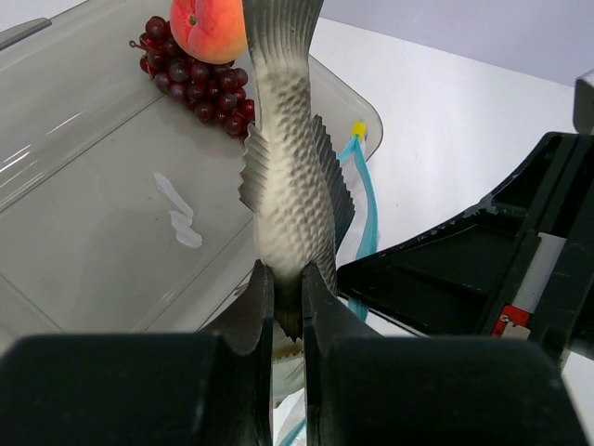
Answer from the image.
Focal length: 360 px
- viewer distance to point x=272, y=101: 121 millimetres
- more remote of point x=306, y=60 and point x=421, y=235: point x=421, y=235
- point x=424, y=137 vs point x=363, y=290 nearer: point x=363, y=290
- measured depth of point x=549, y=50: 560 millimetres
